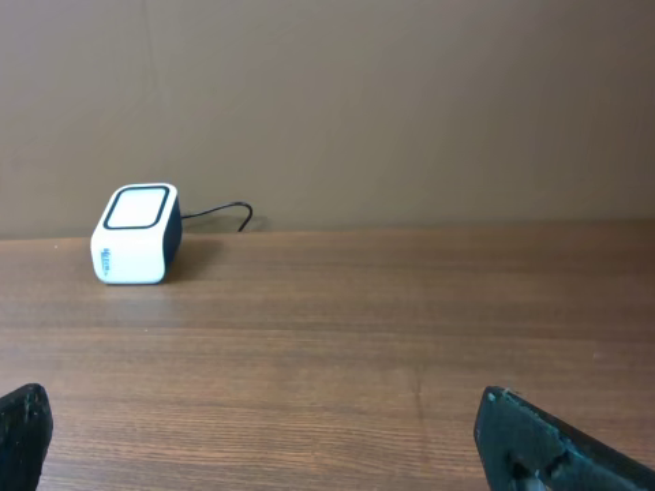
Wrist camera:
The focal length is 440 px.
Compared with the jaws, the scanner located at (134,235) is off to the left.
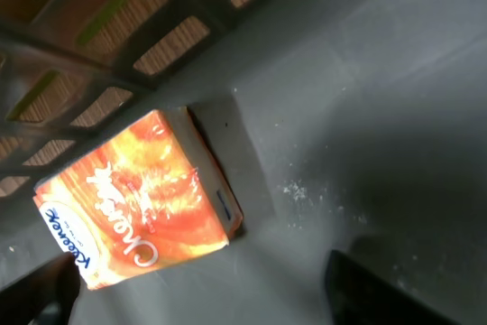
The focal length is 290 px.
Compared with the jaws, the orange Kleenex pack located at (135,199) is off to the left.
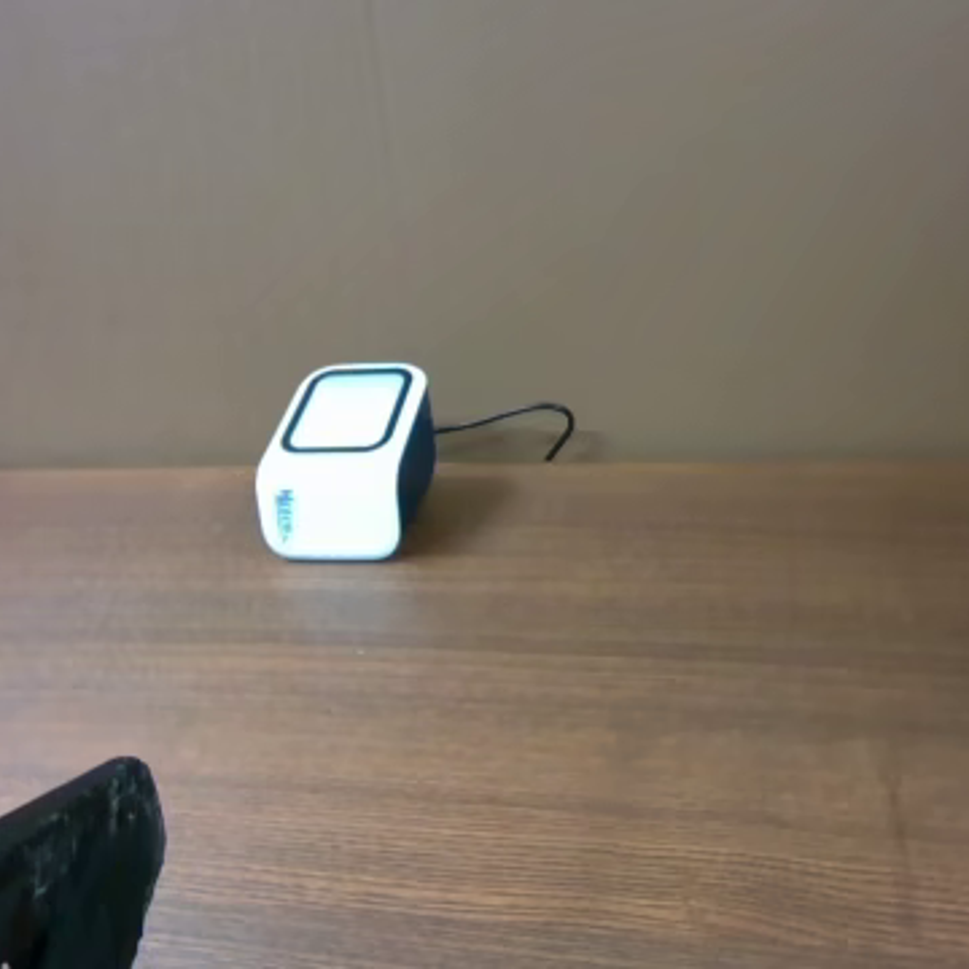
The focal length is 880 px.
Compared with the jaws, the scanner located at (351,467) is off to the left.
